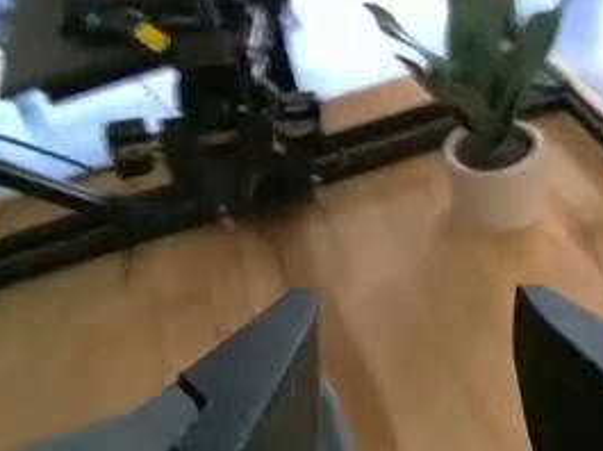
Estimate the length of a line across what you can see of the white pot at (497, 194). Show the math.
Physical span ~ 9.2 cm
Edges: (453, 183), (547, 173)
Span in pixels = sqrt((547 - 453)**2 + (183 - 173)**2) = 95 px
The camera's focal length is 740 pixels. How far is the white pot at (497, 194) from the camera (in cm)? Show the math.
Depth = focal length * physical span / span in pixels = 740 * 9.2 / 95 = 71.7 cm
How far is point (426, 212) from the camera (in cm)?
78.4
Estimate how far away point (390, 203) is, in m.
0.805
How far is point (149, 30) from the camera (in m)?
0.629
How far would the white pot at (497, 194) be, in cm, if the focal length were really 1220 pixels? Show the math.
Depth = focal length * physical span / span in pixels = 1220 * 9.2 / 95 = 118.1 cm
